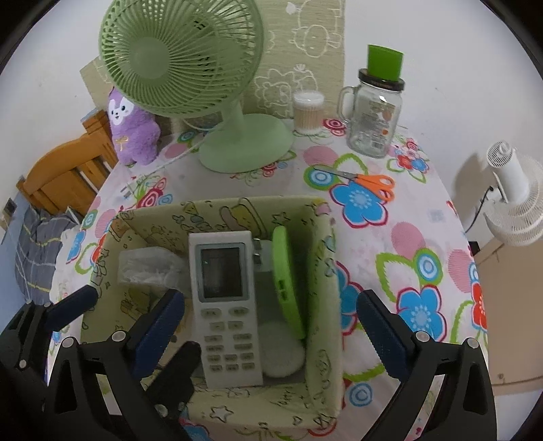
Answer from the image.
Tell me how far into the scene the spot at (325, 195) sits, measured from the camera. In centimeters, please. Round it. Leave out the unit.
27
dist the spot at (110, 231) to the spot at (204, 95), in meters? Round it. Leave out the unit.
0.17
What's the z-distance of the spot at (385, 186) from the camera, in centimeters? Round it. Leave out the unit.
27
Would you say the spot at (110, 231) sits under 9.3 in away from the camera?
Yes
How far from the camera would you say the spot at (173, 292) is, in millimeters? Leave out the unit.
100
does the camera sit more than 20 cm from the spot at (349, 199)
Yes
